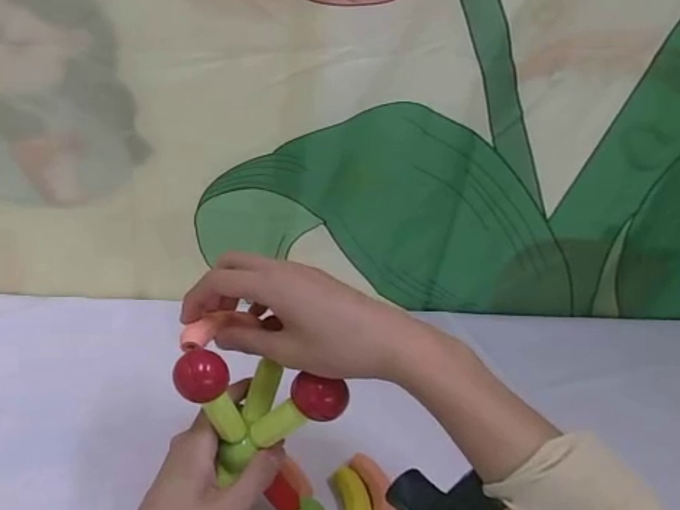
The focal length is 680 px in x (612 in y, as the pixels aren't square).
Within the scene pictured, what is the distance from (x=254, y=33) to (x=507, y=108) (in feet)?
0.710

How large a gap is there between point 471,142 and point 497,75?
6.8 cm

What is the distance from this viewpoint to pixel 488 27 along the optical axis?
0.511 m

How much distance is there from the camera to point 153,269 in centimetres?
65.1

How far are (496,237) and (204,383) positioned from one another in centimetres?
36.2

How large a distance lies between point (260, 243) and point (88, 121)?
0.208 meters

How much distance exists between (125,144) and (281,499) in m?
0.314

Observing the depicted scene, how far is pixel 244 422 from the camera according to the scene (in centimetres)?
46.8

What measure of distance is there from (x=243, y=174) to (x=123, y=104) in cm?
12.7

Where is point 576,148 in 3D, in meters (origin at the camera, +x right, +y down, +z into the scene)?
(0.190, -0.102, 0.629)

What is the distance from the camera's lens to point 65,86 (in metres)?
0.474

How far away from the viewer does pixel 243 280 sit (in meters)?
0.423

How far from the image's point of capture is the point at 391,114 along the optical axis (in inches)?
21.85

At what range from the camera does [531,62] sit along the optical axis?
1.797ft

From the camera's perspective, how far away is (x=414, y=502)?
0.423 m

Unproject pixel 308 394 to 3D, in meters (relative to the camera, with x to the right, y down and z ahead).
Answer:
(-0.021, 0.091, 0.432)

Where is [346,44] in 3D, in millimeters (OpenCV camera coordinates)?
(7, -170, 500)

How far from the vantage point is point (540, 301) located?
752mm
